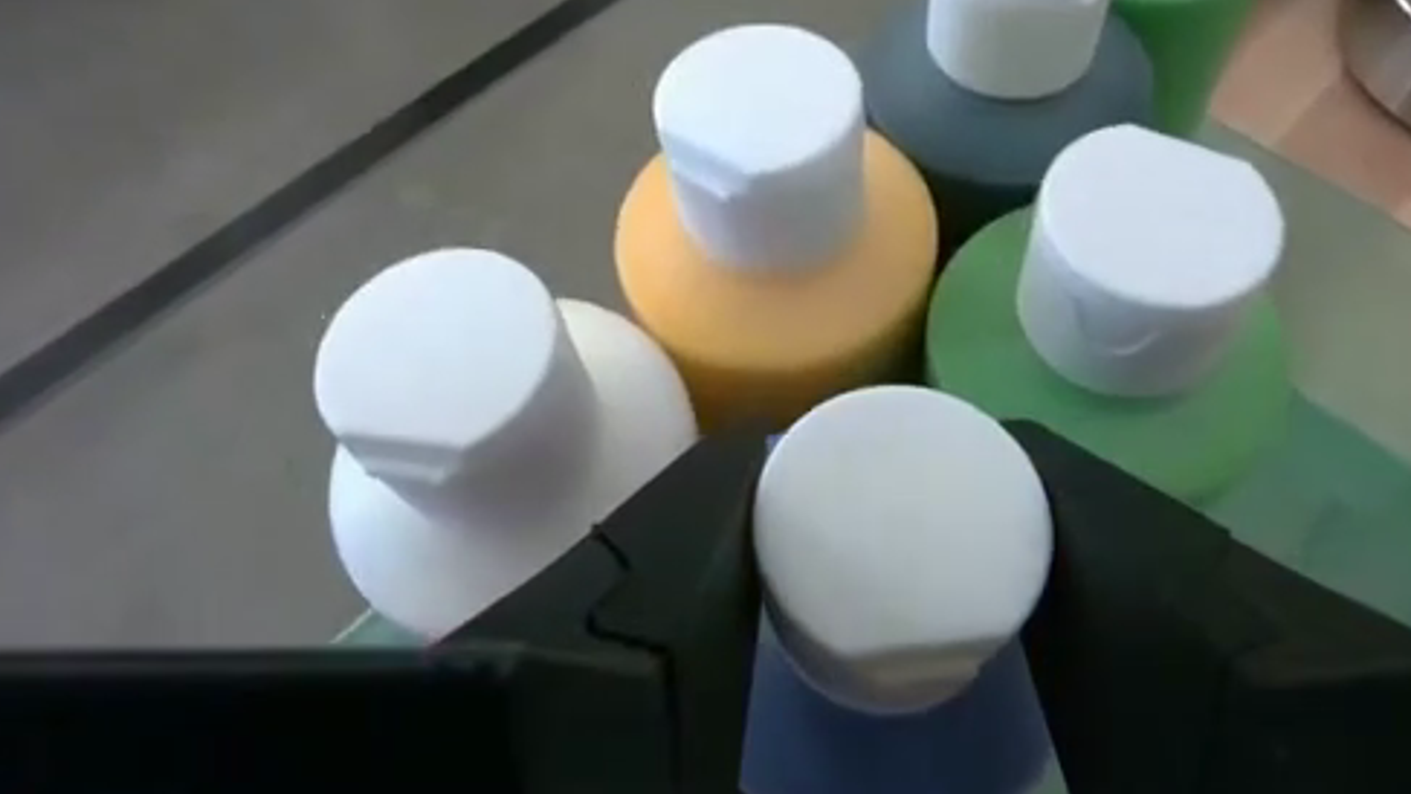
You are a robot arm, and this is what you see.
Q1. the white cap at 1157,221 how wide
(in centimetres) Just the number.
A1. 2.4

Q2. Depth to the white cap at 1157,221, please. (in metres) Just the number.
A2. 0.108

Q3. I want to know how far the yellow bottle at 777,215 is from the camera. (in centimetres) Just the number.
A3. 12.5

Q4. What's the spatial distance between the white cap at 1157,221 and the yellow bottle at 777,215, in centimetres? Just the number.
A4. 4.7

